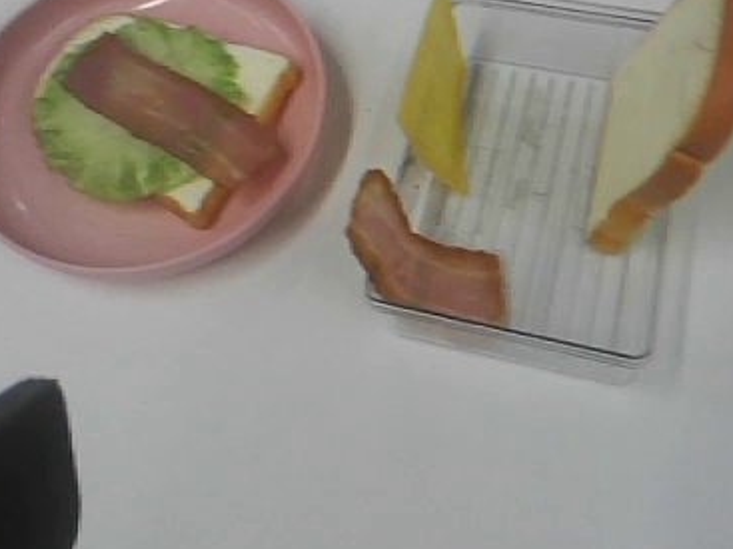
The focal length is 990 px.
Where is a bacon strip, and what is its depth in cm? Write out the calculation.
Location: (146, 98)
Endpoints: (156, 145), (193, 83)
Span in pixels = sqrt((193 - 156)**2 + (145 - 83)**2) = 72 px
Real span ~ 4.0 cm
Depth = focal length * real span / span in pixels = 990 * 4.0 / 72 = 55.0 cm
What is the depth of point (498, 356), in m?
0.488
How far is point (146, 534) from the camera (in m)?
0.462
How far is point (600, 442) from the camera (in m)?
0.465
